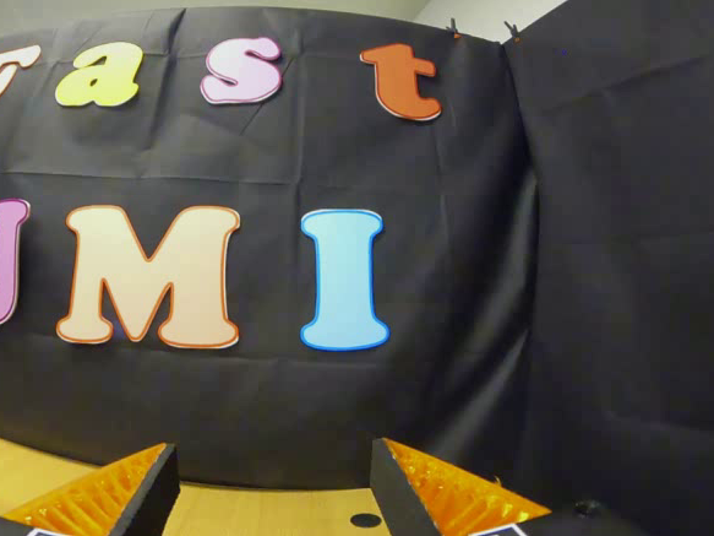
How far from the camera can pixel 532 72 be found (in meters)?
0.943

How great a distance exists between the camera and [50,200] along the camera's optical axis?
62.4 cm

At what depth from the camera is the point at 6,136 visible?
611 millimetres

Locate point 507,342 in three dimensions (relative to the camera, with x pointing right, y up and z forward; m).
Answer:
(0.368, -0.197, 0.887)

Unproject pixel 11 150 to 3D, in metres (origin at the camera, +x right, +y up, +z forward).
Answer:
(-0.775, 0.325, 0.611)

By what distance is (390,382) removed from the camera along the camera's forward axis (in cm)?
76.3

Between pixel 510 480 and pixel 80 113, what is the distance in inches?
58.01

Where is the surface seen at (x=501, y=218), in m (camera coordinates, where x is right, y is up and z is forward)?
(0.354, 0.132, 0.908)

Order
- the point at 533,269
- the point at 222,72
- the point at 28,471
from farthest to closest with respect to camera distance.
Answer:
the point at 533,269 → the point at 222,72 → the point at 28,471

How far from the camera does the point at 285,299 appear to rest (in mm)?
737

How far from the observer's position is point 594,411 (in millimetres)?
692

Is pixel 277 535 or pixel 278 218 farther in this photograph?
pixel 278 218

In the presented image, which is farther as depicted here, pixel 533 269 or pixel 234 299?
pixel 533 269

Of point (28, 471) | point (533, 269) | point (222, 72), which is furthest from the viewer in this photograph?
point (533, 269)

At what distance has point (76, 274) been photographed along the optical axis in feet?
2.042

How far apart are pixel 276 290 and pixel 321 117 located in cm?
45.6

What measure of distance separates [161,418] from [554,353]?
34.14 inches

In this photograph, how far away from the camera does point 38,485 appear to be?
438 millimetres

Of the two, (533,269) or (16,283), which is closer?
(16,283)

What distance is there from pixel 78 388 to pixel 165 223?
0.418 meters

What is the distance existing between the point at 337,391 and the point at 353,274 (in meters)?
0.263

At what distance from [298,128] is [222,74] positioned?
25.4 cm

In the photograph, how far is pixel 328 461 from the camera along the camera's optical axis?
70.6 centimetres
